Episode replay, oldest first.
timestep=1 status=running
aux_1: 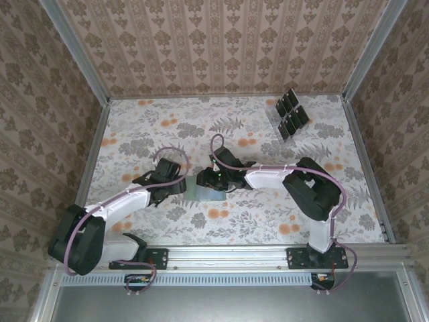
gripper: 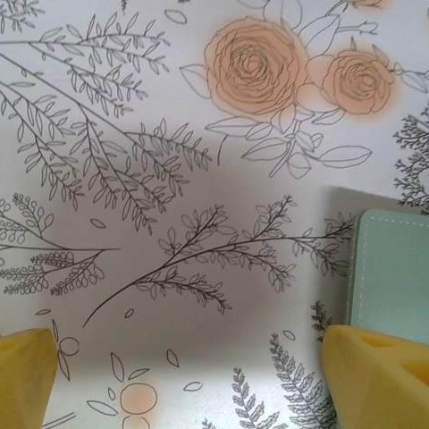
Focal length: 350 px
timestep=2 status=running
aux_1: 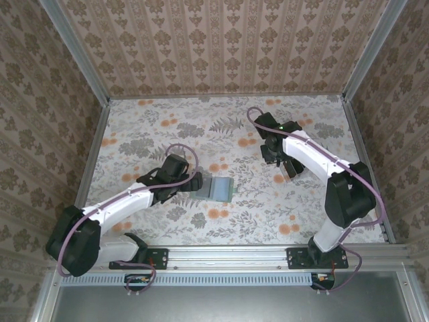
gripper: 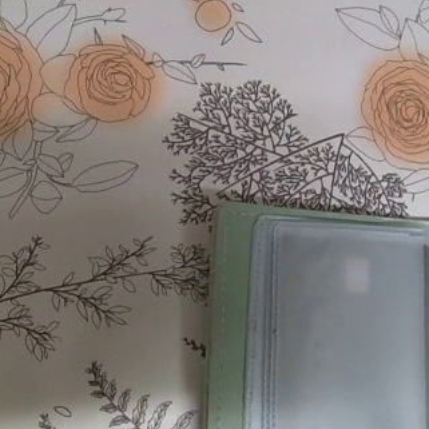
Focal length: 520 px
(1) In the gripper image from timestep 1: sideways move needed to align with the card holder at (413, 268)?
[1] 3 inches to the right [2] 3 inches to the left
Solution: [1] 3 inches to the right
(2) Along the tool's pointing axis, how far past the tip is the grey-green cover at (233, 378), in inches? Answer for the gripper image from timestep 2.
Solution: 2 inches
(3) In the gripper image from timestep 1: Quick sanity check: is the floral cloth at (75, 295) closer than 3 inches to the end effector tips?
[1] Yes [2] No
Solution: [1] Yes
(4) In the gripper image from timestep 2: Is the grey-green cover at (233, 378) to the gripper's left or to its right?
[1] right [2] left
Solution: [1] right
